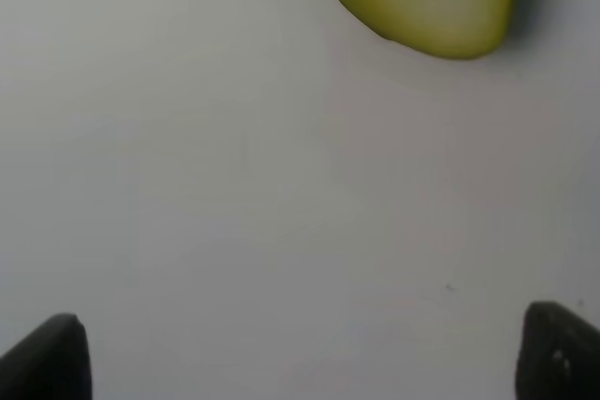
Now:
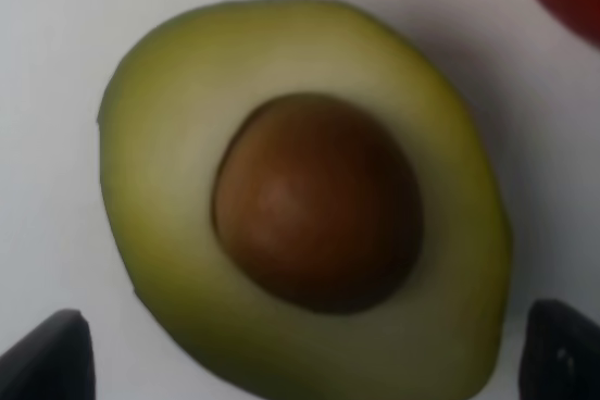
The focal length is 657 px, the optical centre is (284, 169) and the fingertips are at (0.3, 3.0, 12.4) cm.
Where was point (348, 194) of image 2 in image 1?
out of view
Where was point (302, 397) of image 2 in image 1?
[388, 29]
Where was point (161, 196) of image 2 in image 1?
out of view
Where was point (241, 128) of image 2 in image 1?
out of view
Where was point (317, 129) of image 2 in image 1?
out of view
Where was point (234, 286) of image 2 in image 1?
out of view
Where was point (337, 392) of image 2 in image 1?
[409, 30]
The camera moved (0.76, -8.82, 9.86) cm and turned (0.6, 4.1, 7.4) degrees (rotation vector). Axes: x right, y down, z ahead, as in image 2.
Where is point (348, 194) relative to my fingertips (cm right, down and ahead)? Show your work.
In image 1: out of view, so can't triangulate
Estimated depth: about 10.7 cm
Right of the camera = (x - centre x) * depth / focal length = (348 - 284) * 10.7 / 657 = 1.0 cm
Down from the camera = (y - centre y) * depth / focal length = (194 - 169) * 10.7 / 657 = 0.4 cm
Offset = (right, down, depth) - fingertips = (1.0, 0.4, 10.7) - (0.3, 3.0, 12.4) = (0.7, -2.6, -1.7) cm
Between the fingers? no
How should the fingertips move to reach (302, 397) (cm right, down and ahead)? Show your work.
In image 1: (388, 29)
Lens distortion: small
With the camera's turn undone = (388, 29) rotated by (-0.6, -4.1, -7.4) degrees = (322, 28)
Shift in y = 28 - 397 = -369 px
Pixels from centre = 28 - 169 = -141 px
Depth = (focal length * move down - pixels from centre * move ahead) / shift = (657 * (-8.82) - (-141) * 9.86) / (-369) = (-5794.74 - (-1390.26)) / (-369) = -4404.48 / (-369) = 11.9 cm
Right of the camera = (x - centre x) * depth / focal length = (302 - 284) * 11.9 / 657 = 0.3 cm
Down from the camera = (y - centre y) * depth / focal length = (397 - 169) * 11.9 / 657 = 4.1 cm
Offset = (right, down, depth) - fingertips = (0.3, 4.1, 11.9) - (0.3, 3.0, 12.4) = (0.0, 1.1, -0.5) cm
Between the fingers? yes
